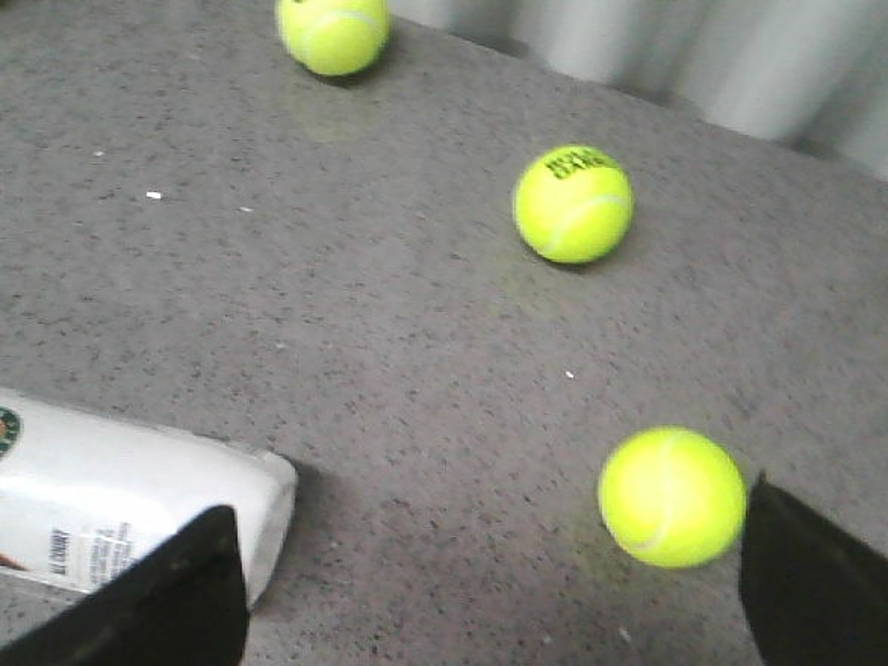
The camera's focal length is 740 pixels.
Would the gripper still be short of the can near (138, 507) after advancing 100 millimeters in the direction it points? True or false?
true
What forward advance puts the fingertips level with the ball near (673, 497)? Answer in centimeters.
19.2 centimeters from the fingertips.
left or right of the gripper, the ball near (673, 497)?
Looks like right.
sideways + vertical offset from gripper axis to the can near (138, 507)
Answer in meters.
Shift 0.135 meters to the left and 0.088 meters down.
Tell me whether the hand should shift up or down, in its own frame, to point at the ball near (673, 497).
It's down in the gripper's frame.
